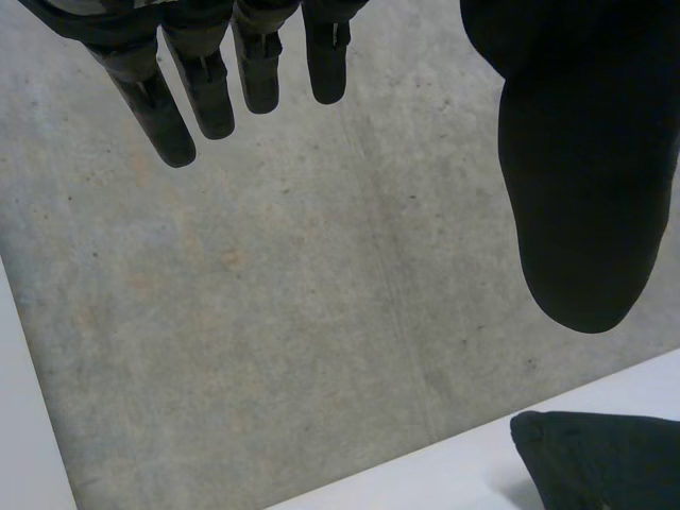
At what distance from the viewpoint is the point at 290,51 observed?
2.309 ft

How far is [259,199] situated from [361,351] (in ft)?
1.005

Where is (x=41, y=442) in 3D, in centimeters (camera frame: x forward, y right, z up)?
(61.3, -44.3, -27.3)

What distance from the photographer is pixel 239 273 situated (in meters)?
0.675

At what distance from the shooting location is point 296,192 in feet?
2.280

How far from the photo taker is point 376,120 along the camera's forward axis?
2.368 ft

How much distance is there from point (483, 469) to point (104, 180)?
72.7 cm

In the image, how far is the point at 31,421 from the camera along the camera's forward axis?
60.8 cm

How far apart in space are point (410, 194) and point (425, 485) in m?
0.464

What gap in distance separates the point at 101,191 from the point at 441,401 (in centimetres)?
65.9

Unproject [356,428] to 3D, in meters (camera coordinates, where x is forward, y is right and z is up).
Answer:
(0.705, 0.026, -0.289)

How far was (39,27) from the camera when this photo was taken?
63.3 cm

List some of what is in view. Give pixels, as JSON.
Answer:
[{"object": "shorts", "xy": [600, 458]}]

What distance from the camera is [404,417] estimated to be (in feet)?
2.363

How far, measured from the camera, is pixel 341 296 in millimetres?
704
